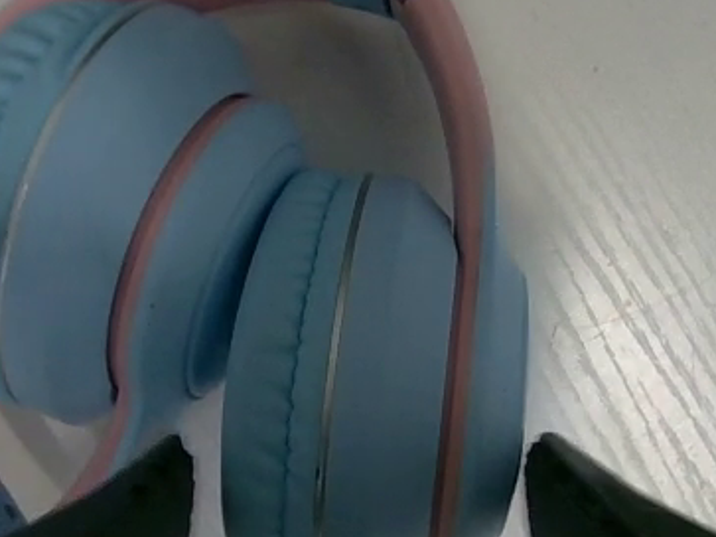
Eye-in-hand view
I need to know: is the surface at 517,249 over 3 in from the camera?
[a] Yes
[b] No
a
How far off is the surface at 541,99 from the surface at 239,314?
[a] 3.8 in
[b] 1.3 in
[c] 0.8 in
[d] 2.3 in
a
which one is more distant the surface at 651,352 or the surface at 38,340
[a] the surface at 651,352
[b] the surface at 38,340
a
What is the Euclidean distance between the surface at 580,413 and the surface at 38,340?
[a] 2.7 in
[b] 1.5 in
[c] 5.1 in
c
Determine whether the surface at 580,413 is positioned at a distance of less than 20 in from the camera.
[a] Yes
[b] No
a
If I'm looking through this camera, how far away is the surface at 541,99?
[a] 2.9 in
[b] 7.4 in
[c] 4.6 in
b
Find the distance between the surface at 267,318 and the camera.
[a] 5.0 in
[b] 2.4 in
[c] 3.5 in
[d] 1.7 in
a
